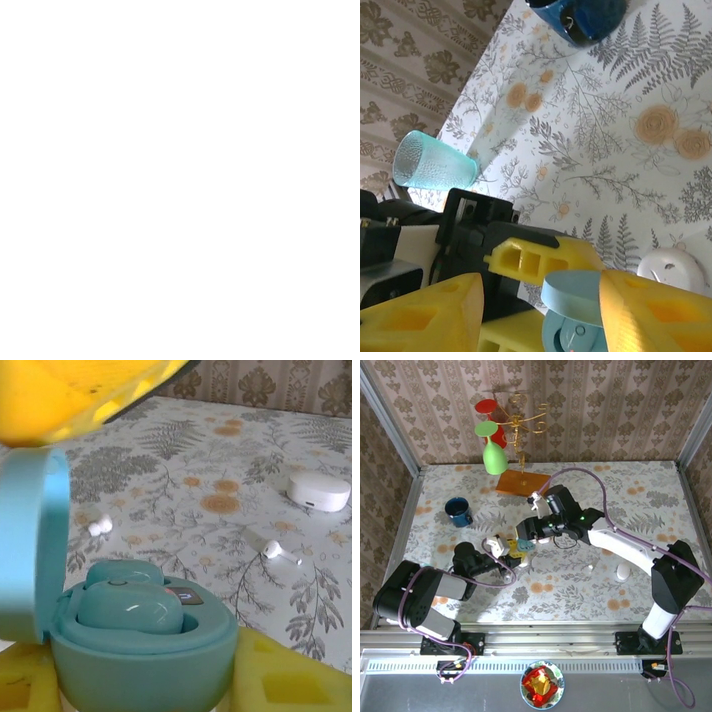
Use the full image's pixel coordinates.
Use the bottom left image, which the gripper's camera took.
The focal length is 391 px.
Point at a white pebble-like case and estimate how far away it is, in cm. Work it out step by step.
Pixel: (318, 490)
Opposite edges: (288, 482), (347, 500)
Size in pixels = sqrt((347 - 288)^2 + (500 - 482)^2) = 62 px
Actual size ≈ 5.8 cm
Depth = focal length * actual size / size in pixels = 391 * 5.8 / 62 = 36.6 cm
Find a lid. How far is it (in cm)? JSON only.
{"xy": [25, 546], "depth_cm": 6.1}
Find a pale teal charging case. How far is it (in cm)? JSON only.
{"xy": [147, 666], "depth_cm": 6.3}
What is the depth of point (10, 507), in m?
0.062
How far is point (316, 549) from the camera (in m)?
0.335
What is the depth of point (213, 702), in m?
0.071
